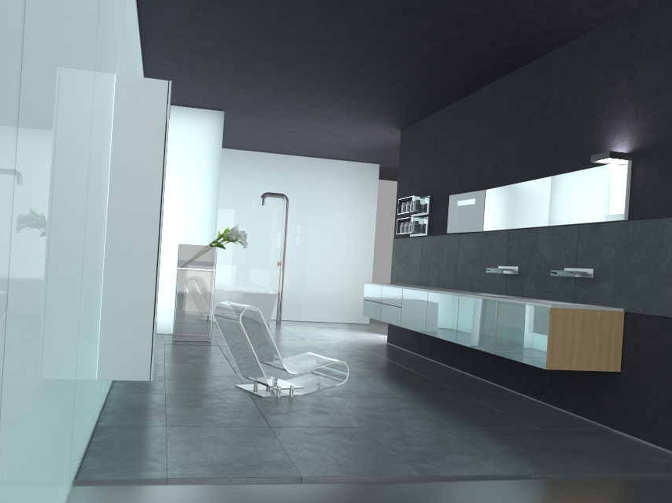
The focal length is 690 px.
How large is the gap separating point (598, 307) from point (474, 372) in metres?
3.07

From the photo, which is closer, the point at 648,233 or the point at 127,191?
the point at 127,191

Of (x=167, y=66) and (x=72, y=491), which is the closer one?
(x=72, y=491)

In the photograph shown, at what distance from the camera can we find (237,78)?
9579 mm

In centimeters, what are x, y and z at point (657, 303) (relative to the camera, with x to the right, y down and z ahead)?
(263, 43, 568)

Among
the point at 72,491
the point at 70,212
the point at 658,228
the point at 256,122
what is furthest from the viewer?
the point at 256,122

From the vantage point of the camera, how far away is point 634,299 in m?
5.96

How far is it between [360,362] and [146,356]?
192 inches

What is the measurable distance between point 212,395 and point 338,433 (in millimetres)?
1674

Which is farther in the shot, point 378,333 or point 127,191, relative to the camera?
point 378,333

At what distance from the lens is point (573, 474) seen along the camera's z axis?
461 cm

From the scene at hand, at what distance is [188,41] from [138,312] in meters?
4.20

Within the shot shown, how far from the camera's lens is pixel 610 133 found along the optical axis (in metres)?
6.50

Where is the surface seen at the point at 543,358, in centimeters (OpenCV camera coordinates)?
(178, 93, 595)

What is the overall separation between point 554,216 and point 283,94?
4720mm

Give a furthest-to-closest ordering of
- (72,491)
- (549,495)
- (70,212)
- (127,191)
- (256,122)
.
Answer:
(256,122) → (127,191) → (549,495) → (72,491) → (70,212)

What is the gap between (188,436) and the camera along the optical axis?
16.2ft

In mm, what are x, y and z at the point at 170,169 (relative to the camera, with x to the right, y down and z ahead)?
(-2711, -1341, 11427)

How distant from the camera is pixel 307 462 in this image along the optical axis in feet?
14.7

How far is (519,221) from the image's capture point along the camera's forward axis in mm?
7971

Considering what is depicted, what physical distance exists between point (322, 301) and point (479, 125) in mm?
7594

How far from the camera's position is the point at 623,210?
6177 millimetres

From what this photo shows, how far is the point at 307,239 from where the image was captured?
15.9 m
